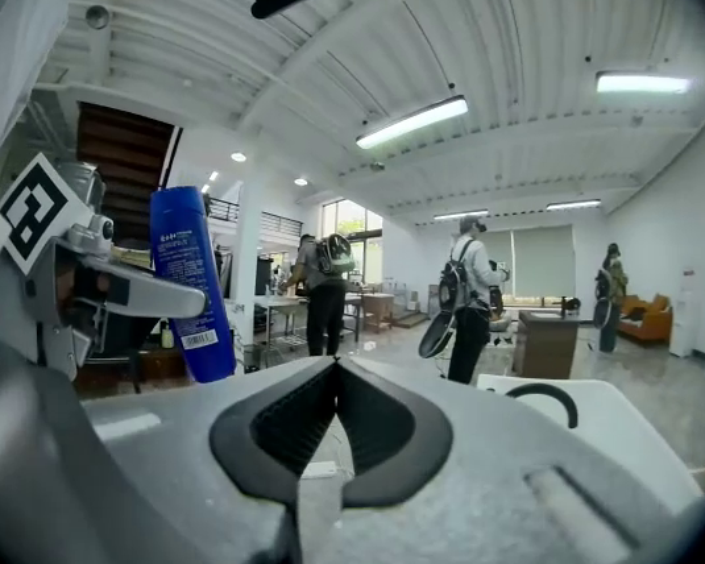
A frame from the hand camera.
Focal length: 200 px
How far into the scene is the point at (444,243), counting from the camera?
The camera is separated from the point at (444,243) by 481 cm.
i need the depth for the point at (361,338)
The distance between the lens and the point at (361,338) is 359 cm.
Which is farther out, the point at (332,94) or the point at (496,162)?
In terms of distance to the camera, between the point at (332,94) and the point at (496,162) the larger belongs to the point at (496,162).
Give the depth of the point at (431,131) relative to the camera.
The distance from the camera to the point at (431,131) comes out to 197 cm.
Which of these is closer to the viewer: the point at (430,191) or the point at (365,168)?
For the point at (430,191) versus the point at (365,168), closer to the camera is the point at (365,168).
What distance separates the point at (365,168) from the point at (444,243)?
The vector from the point at (365,168) to the point at (444,243) has a length of 300 cm.
